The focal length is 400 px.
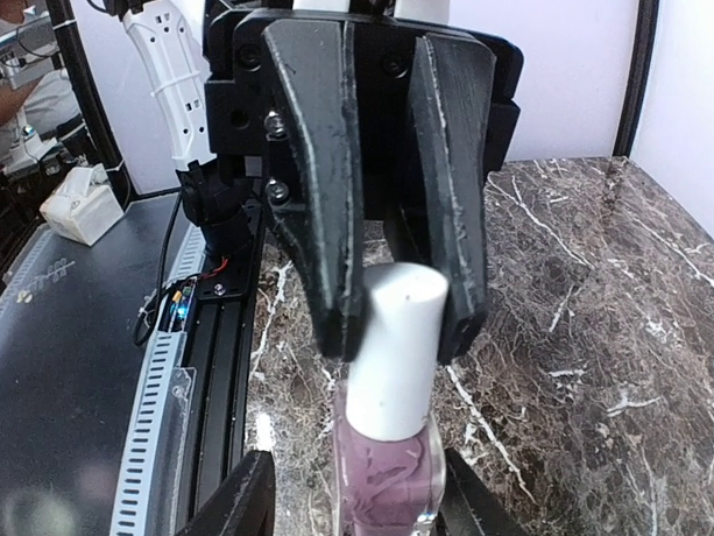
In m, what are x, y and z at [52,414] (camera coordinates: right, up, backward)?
(-0.349, -0.170, -0.346)

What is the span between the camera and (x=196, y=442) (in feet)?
1.081

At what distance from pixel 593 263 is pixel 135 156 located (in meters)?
0.762

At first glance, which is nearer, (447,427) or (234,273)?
(447,427)

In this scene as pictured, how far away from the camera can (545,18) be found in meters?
0.543

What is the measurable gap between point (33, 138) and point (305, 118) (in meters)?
1.334

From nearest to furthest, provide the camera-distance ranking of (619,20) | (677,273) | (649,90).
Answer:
(677,273) → (619,20) → (649,90)

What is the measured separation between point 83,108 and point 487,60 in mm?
710

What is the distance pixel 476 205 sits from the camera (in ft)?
0.229

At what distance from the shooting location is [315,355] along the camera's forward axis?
399 millimetres

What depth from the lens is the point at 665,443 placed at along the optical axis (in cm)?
27.7

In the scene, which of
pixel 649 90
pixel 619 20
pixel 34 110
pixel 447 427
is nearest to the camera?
pixel 447 427

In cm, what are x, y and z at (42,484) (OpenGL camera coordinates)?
(-32.6, -22.6, -28.2)

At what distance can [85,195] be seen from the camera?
55.4cm

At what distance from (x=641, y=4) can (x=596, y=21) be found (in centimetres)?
11.4

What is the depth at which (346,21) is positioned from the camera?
0.085 meters

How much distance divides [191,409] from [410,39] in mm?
375

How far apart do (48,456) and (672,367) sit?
2.242 feet

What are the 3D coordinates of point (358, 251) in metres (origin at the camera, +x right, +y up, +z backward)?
(0.000, 0.003, -0.063)

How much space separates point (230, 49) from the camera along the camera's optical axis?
0.317ft

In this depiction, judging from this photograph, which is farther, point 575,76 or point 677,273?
point 575,76

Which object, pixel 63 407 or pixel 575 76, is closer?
pixel 63 407

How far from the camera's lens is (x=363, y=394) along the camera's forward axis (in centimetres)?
6.8
